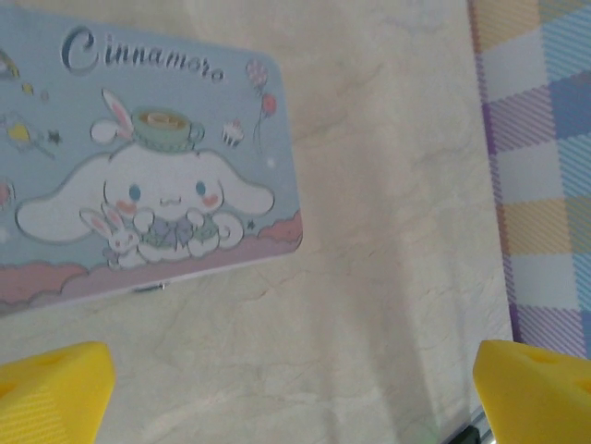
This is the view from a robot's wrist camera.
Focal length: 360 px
In camera coordinates, the spot at (485,60) has a depth of 617 mm.
From the camera's viewpoint, the farther of the spot at (181,298) and the spot at (551,412) is the spot at (181,298).
The Euclidean distance from the spot at (126,382) to the spot at (432,372) measures 354 mm.
The straight-line distance between the spot at (551,412) and the spot at (181,298) is 234 mm.
The 3D distance between the spot at (43,388) and the spot at (307,414) comes to 295 mm.
